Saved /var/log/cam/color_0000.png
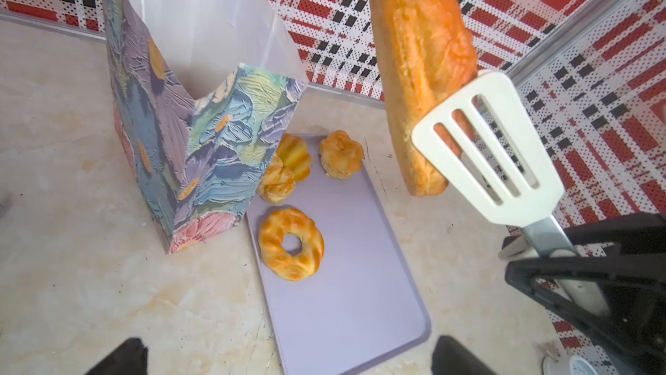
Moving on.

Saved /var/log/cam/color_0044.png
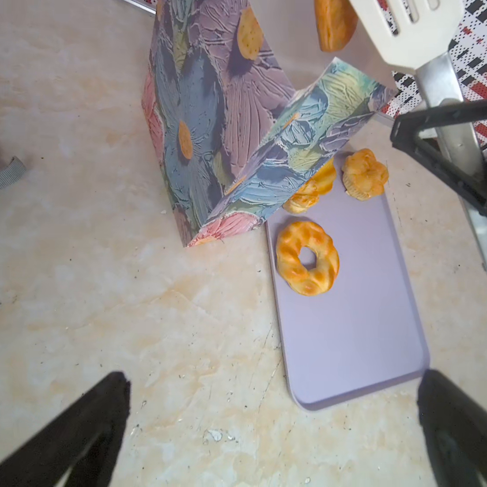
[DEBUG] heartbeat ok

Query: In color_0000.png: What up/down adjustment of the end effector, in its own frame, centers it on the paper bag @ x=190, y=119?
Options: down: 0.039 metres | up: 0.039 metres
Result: up: 0.039 metres
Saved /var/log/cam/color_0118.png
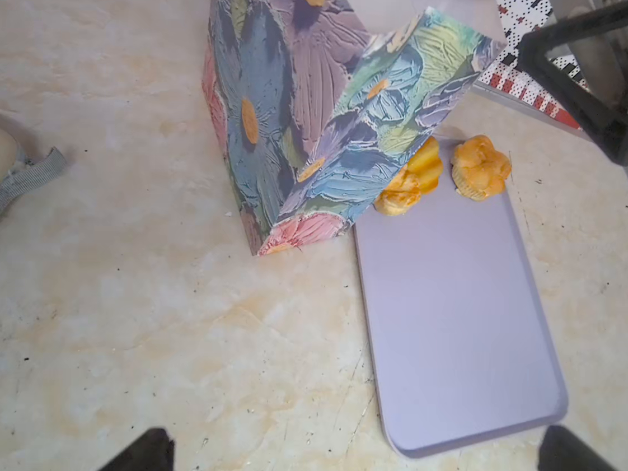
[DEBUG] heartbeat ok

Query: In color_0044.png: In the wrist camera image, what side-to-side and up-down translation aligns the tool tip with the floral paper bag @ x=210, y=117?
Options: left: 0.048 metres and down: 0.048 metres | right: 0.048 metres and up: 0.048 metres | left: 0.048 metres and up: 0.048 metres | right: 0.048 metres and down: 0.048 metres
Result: left: 0.048 metres and up: 0.048 metres
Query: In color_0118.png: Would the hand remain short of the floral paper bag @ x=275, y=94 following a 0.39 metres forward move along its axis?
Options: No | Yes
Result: No
